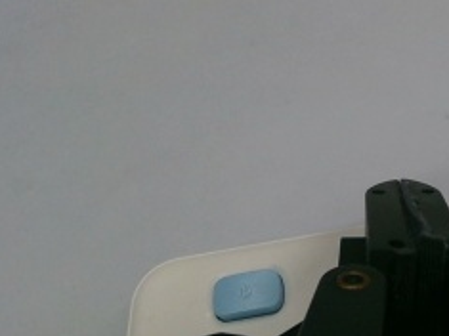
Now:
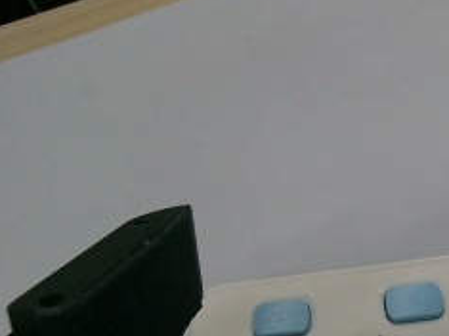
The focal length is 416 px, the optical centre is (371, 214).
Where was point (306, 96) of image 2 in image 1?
[269, 48]
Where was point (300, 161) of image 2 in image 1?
[266, 119]
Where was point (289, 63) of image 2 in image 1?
[248, 14]
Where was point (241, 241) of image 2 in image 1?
[200, 211]
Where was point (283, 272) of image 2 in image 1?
[251, 243]
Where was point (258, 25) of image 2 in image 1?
out of view
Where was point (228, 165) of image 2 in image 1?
[181, 127]
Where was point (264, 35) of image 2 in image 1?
out of view
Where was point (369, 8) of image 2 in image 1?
out of view
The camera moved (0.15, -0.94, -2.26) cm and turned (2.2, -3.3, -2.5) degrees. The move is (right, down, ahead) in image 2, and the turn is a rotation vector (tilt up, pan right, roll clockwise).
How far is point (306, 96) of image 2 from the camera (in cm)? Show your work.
Match in image 1: (269, 48)
Lens distortion: small
Without the rotation = (269, 48) rotated by (-2.2, 3.3, 2.5) degrees = (302, 64)
Shift in y = 64 - 96 = -32 px
Pixels from centre = 64 - 214 = -150 px
Depth = (focal length * move down - pixels from centre * move ahead) / shift = (416 * (-0.94) - (-150) * (-2.26)) / (-32) = (-391.04 - 339) / (-32) = -730.04 / (-32) = 22.8 cm
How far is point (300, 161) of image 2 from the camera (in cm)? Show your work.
Match in image 1: (266, 119)
Lens distortion: small
Without the rotation = (266, 119) rotated by (-2.2, 3.3, 2.5) degrees = (296, 133)
Shift in y = 133 - 161 = -28 px
Pixels from centre = 133 - 214 = -81 px
Depth = (focal length * move down - pixels from centre * move ahead) / shift = (416 * (-0.94) - (-81) * (-2.26)) / (-28) = (-391.04 - 183.06) / (-28) = -574.1 / (-28) = 20.5 cm
